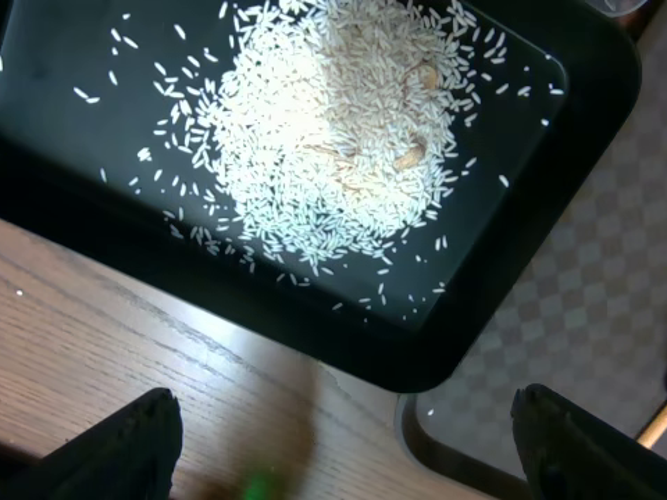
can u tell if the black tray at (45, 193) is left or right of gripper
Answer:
left
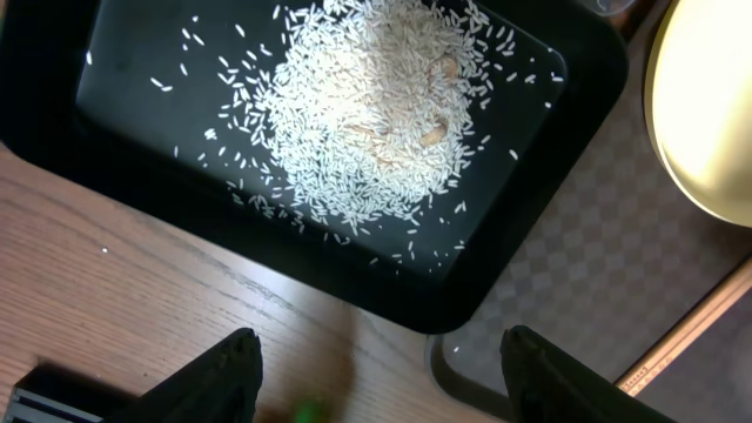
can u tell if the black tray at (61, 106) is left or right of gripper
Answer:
left
